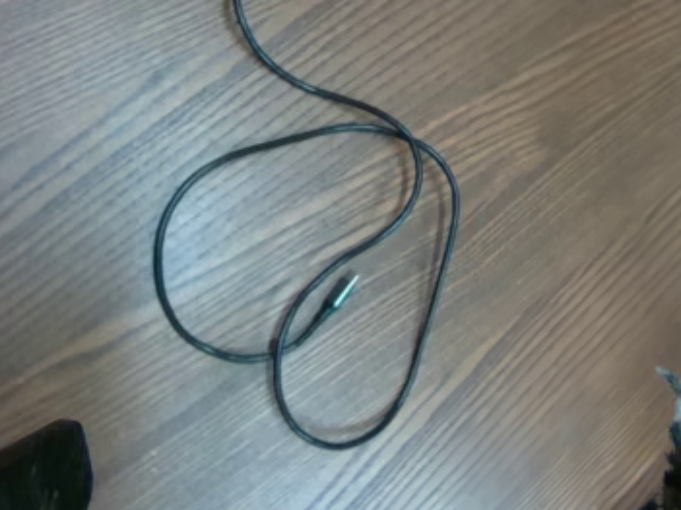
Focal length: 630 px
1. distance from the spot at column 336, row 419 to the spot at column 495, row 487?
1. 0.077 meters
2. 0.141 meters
2. 0.141 meters
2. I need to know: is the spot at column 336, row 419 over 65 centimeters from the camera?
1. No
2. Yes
1. No
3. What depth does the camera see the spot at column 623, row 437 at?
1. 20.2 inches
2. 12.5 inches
1. 20.2 inches
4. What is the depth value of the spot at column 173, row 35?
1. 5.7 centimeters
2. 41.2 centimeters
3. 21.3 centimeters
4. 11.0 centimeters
2. 41.2 centimeters
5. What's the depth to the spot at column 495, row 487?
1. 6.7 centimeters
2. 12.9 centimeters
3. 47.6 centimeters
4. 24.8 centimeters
3. 47.6 centimeters
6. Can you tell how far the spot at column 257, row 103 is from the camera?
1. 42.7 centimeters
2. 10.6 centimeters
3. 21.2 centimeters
1. 42.7 centimeters
